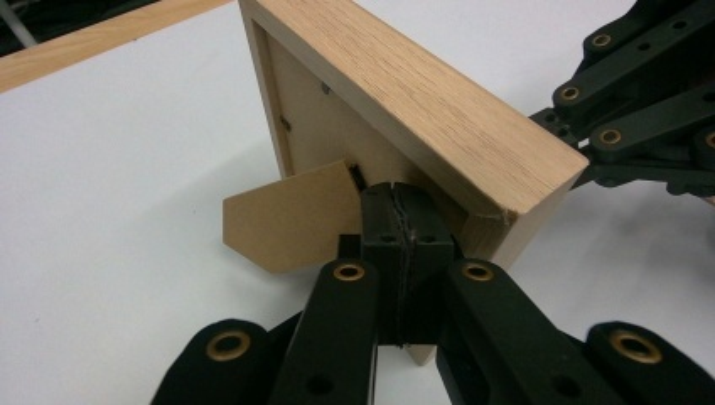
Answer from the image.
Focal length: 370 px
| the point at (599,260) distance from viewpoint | 20 cm |
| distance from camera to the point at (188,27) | 33 cm |
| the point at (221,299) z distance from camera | 18 cm |
